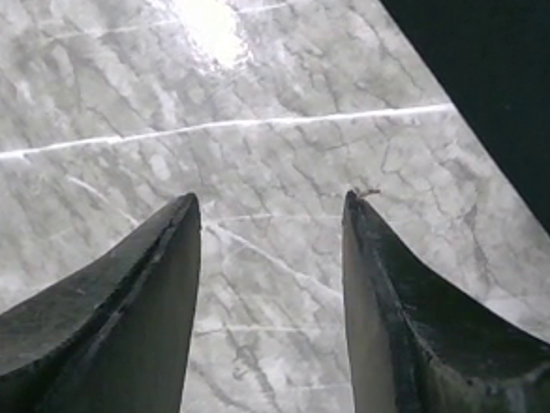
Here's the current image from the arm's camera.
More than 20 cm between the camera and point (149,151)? yes
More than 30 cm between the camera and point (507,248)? no
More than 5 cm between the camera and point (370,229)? yes
